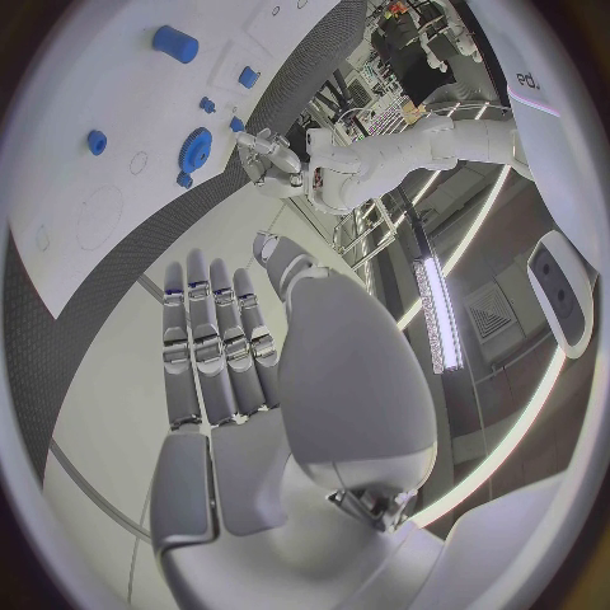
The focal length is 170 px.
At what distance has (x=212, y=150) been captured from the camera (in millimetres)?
258

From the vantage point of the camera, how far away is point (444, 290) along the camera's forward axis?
1.741 ft

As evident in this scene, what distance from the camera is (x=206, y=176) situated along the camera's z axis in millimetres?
309

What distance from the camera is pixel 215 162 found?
29.8 cm

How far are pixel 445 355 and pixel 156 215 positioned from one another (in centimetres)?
86.3

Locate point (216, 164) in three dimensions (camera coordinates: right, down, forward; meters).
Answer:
(-0.185, -0.253, 0.313)

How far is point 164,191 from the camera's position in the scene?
204 mm

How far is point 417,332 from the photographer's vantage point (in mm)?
2368

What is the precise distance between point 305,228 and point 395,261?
2.405m

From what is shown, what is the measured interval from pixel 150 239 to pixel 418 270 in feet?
2.881

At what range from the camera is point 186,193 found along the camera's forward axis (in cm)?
28.7

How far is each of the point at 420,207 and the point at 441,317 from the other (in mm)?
3596

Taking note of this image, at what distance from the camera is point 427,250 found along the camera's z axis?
601 mm

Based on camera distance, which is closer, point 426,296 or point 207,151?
point 207,151

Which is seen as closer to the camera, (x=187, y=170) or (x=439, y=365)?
(x=187, y=170)

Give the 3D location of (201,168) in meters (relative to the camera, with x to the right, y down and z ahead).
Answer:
(-0.193, -0.217, 0.269)

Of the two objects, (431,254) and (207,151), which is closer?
(207,151)
